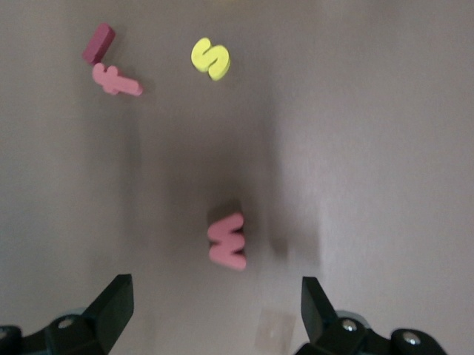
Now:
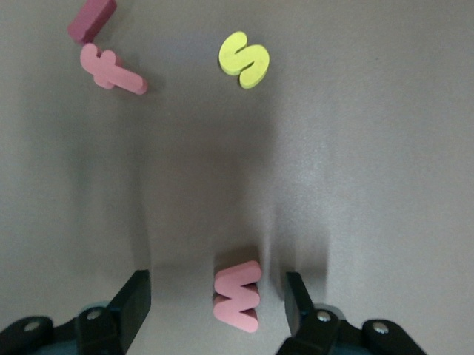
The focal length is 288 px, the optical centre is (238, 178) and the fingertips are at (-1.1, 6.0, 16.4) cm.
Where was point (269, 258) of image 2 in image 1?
[255, 213]
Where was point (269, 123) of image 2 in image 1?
[236, 104]
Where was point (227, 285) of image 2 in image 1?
[218, 233]
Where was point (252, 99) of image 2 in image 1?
[221, 87]
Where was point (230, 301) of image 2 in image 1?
[222, 246]
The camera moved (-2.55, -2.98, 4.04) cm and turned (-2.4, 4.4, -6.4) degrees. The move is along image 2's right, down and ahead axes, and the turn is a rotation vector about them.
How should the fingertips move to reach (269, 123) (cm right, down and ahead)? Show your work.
In image 1: (236, 104)
Lens distortion: small
With the camera's turn undone = (236, 104) rotated by (2.4, -4.4, 6.4) degrees = (223, 90)
Parallax in x = 223 - 269 = -46 px
Pixels from centre = 223 - 238 = -15 px
Depth = (focal length · move right - pixels from centre · move ahead) / parallax = (288 · (-2.55) - (-15) · 4.04) / (-46) = (-734.4 - (-60.6)) / (-46) = -673.8 / (-46) = 14.6 cm
Right of the camera = (x - centre x) · depth / focal length = (269 - 238) · 14.6 / 288 = 1.6 cm
Down from the camera = (y - centre y) · depth / focal length = (123 - 178) · 14.6 / 288 = -2.8 cm
Offset = (right, down, depth) - fingertips = (1.6, -2.8, 14.6) - (-1.1, 6.0, 16.4) = (2.7, -8.8, -1.8) cm
Between the fingers? no
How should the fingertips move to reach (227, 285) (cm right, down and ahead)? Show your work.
In image 1: (218, 233)
Lens distortion: small
With the camera's turn undone = (218, 233) rotated by (2.4, -4.4, 6.4) degrees = (191, 217)
Parallax in y = 217 - 285 = -68 px
Pixels from centre = 217 - 178 = 39 px
Depth = (focal length · move down - pixels from centre · move ahead) / parallax = (288 · (-2.98) - 39 · 4.04) / (-68) = (-858.24 - 157.56) / (-68) = -1015.8 / (-68) = 14.9 cm
Right of the camera = (x - centre x) · depth / focal length = (227 - 238) · 14.9 / 288 = -0.6 cm
Down from the camera = (y - centre y) · depth / focal length = (285 - 178) · 14.9 / 288 = 5.5 cm
Offset = (right, down, depth) - fingertips = (-0.6, 5.5, 14.9) - (-1.1, 6.0, 16.4) = (0.5, -0.5, -1.5) cm
Between the fingers? yes
